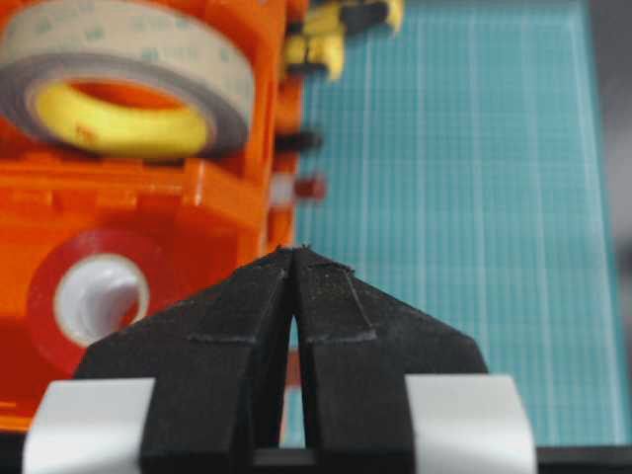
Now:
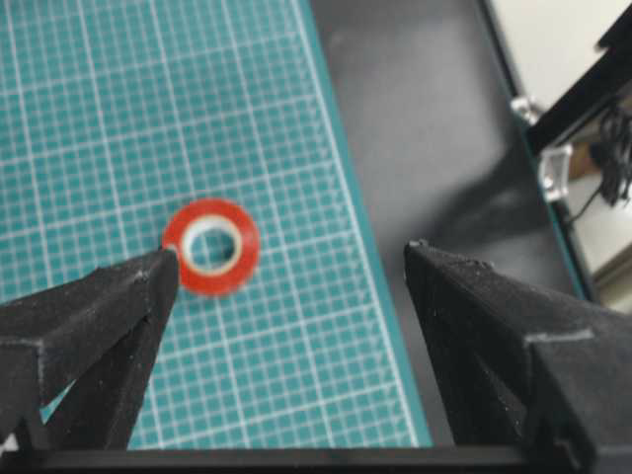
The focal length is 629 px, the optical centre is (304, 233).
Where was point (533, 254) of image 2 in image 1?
out of view
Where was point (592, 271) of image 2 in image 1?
out of view
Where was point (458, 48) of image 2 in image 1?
out of view
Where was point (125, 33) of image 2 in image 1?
[450, 43]
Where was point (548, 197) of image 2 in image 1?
out of view
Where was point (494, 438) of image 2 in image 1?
on the gripper
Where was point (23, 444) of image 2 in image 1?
on the gripper
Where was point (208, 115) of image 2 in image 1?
[500, 114]
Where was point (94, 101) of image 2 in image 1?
[418, 86]
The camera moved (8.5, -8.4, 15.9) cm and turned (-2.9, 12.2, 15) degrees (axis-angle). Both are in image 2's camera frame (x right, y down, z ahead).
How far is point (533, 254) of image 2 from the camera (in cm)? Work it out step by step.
Match in image 1: out of view, so can't triangulate
Estimated depth ≈ 42.8 cm
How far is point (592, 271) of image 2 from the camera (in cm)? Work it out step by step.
Match in image 1: out of view, so can't triangulate
Estimated depth ≈ 44.1 cm
